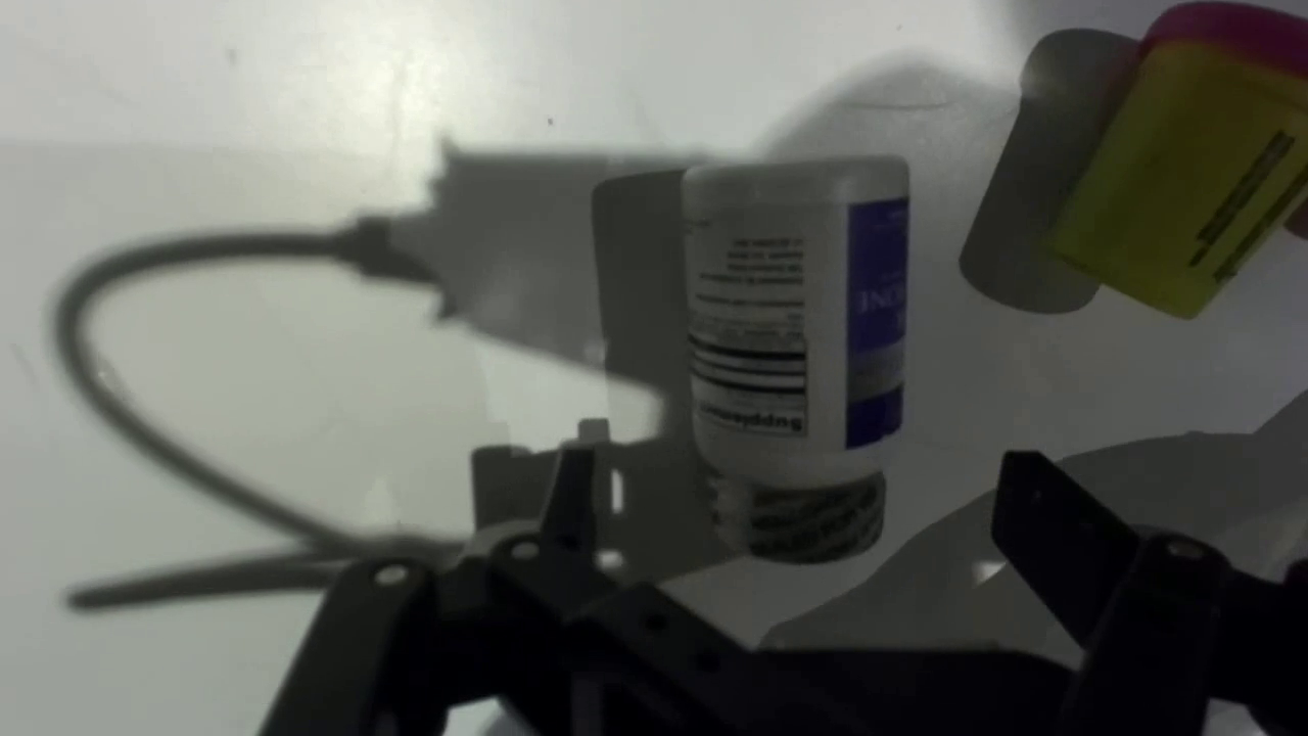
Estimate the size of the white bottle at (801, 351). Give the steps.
Actual size: about 6.6 cm
Opposite edges: (794, 163), (807, 489)
Apparent size = sqrt((807 - 794)^2 + (489 - 163)^2) = 326 px
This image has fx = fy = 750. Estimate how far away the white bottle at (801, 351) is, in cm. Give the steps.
Depth = focal length * actual size / apparent size = 750 * 6.6 / 326 = 15.2 cm
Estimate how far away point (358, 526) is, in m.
0.19
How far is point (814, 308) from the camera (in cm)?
14.5
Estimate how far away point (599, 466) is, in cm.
19.4
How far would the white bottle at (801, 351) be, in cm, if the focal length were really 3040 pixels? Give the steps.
Depth = focal length * actual size / apparent size = 3040 * 6.6 / 326 = 61.5 cm
